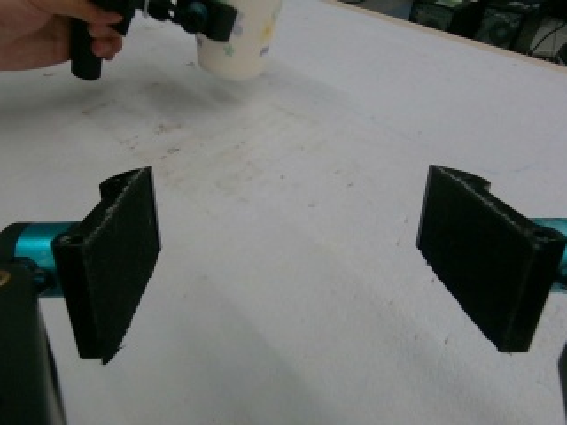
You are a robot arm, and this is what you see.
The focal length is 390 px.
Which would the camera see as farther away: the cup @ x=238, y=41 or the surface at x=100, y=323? cup @ x=238, y=41
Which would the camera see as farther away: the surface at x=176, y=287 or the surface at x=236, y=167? surface at x=236, y=167
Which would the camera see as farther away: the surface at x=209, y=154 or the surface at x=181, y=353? surface at x=209, y=154
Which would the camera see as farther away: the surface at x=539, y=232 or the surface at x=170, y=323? surface at x=170, y=323
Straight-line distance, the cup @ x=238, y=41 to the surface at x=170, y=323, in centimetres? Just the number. 20.7
